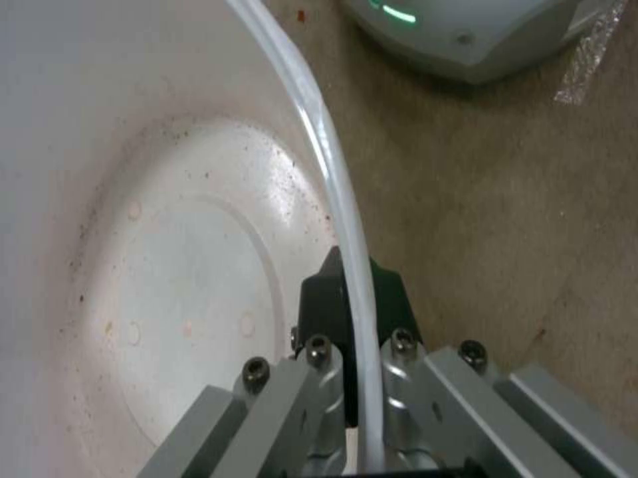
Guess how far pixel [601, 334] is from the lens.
591mm

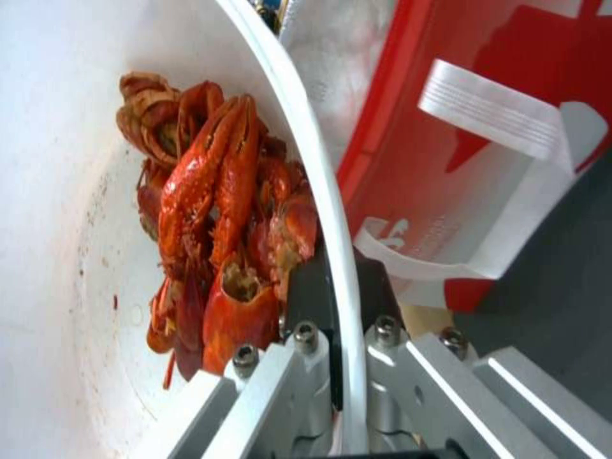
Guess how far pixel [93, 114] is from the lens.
189mm

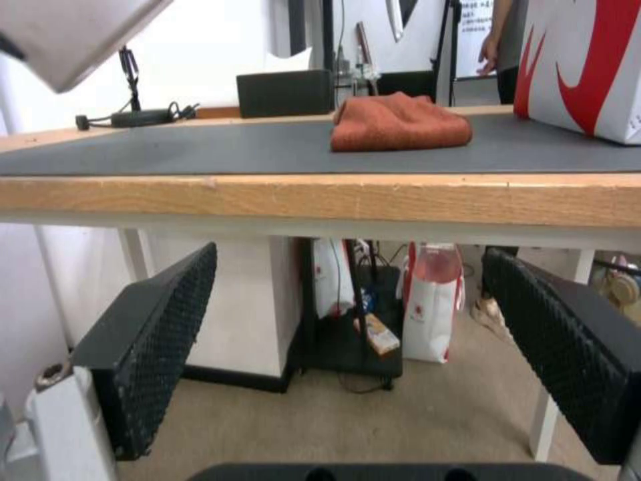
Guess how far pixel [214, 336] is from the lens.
1185mm

